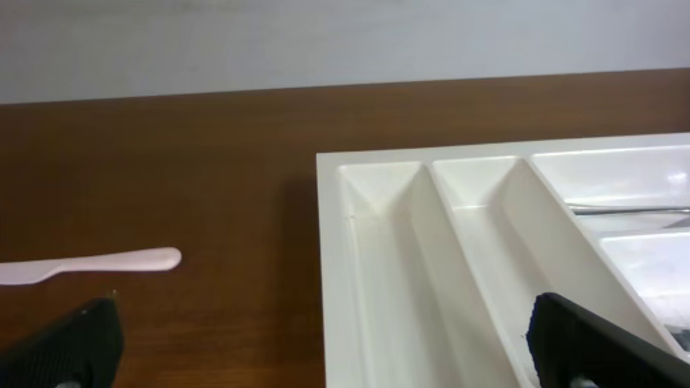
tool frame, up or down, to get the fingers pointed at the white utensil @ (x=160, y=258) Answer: Down
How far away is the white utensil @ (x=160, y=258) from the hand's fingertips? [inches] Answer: Around 11.1 in
